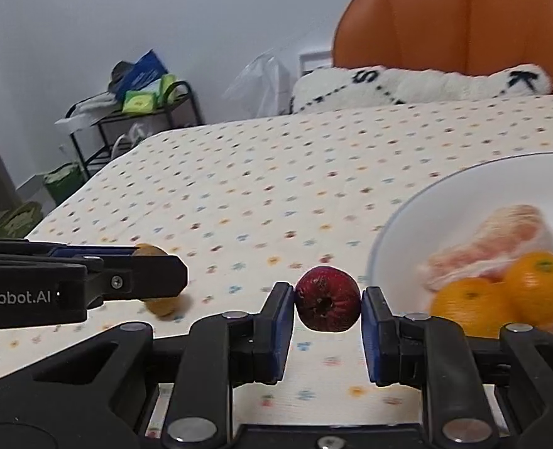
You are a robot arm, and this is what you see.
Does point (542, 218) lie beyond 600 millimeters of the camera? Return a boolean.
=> false
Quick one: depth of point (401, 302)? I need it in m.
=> 0.220 meters
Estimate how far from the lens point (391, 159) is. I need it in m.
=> 0.394 meters
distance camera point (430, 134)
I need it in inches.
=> 16.4 inches
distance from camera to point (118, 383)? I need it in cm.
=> 7.2 centimeters
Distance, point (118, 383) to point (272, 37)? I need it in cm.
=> 181.6 centimeters
